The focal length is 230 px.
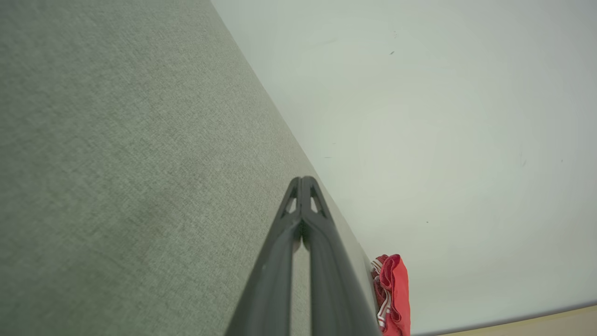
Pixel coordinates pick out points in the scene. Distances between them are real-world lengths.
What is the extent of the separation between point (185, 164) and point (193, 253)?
6.1 cm

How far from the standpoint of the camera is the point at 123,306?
0.329 feet

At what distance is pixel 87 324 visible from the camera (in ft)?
0.28

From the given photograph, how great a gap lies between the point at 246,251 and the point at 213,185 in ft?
0.20

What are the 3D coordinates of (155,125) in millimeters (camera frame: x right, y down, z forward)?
(-94, -25, 150)

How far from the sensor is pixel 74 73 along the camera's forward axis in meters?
0.11

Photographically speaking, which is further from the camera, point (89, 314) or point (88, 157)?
point (88, 157)

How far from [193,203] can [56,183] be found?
0.07 metres

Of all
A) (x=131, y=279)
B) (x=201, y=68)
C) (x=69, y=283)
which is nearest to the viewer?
(x=69, y=283)

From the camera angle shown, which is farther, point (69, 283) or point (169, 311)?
point (169, 311)

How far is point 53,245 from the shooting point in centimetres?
8.6

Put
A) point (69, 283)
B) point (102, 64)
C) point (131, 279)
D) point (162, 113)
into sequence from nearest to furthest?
1. point (69, 283)
2. point (131, 279)
3. point (102, 64)
4. point (162, 113)

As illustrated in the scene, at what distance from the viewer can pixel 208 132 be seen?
0.20 metres

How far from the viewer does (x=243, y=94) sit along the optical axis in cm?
29.4

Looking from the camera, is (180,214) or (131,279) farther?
(180,214)

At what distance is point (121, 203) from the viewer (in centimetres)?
11.6

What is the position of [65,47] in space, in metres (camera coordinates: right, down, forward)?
(-0.123, -0.062, 0.114)

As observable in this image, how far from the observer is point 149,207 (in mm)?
128

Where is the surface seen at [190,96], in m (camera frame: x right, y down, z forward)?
(-0.092, -0.057, 0.196)

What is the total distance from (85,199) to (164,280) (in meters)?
0.06

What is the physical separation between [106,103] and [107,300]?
3.99 inches

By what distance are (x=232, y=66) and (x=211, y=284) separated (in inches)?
10.27

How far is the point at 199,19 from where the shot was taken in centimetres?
26.8
